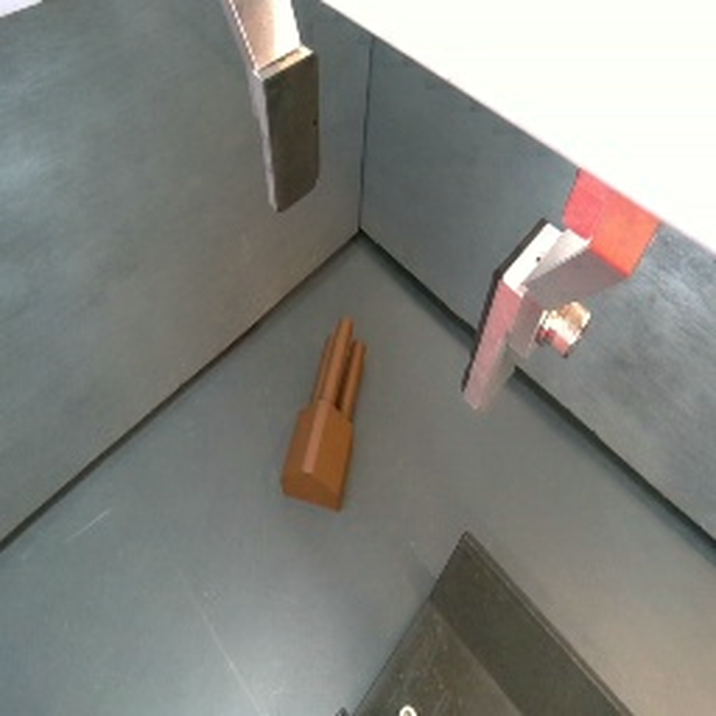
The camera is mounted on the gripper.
Prompt: What depth does the camera see the point at (351, 76) at? No need to be exact.
Response: 39 centimetres

Prompt: What's the depth of the grey floor @ (213, 460) in this frame? No need to be exact.
Response: 31 centimetres

Prompt: How far away from the viewer does the point at (51, 672) sit? No need to be exact.
Response: 25 centimetres

Prompt: Give me the range from the camera to the point at (633, 588). No need to be exact.
Response: 27 centimetres

